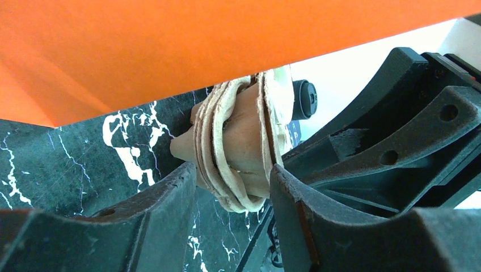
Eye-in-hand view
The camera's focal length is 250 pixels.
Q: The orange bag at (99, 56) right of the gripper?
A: No
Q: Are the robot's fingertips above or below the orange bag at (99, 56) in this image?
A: Below
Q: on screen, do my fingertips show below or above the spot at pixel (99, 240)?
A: Above
